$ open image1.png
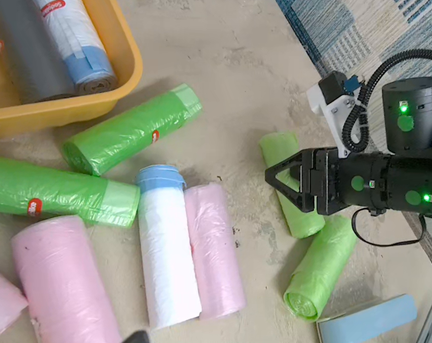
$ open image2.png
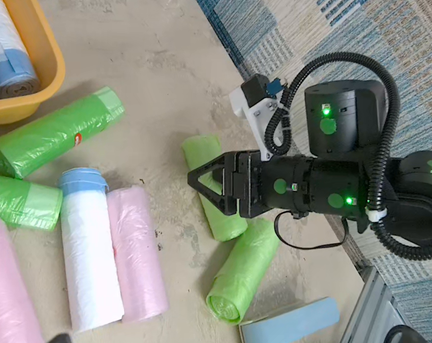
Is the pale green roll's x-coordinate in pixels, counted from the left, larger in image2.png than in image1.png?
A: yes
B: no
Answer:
B
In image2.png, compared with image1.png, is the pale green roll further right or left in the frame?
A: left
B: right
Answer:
A
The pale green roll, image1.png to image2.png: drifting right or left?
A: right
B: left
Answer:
B
